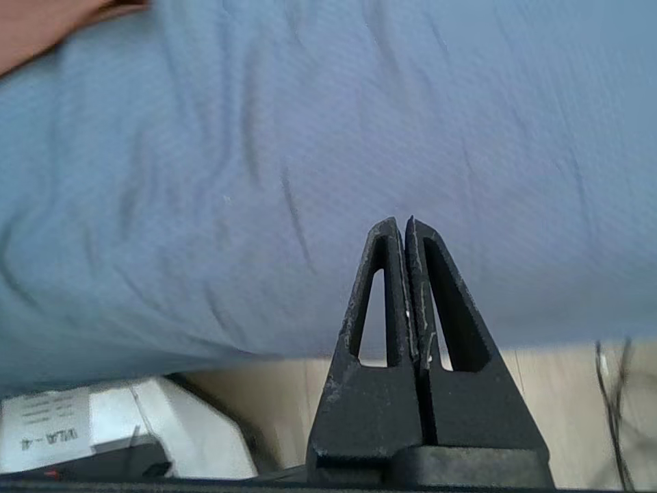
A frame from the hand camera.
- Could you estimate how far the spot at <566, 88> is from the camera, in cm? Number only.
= 31.4
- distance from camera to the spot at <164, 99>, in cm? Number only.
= 31.5
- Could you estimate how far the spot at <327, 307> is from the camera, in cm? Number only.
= 33.1
